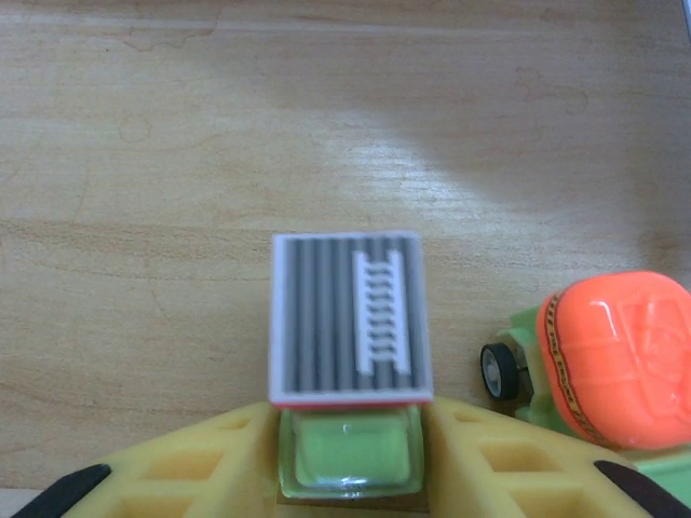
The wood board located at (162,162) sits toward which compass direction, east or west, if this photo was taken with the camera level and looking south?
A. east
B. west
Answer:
A. east
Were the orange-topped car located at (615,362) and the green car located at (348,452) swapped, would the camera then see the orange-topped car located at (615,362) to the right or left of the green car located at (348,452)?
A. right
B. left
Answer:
B. left
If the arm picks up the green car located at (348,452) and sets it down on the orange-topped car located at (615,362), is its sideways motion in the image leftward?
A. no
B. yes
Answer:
A. no
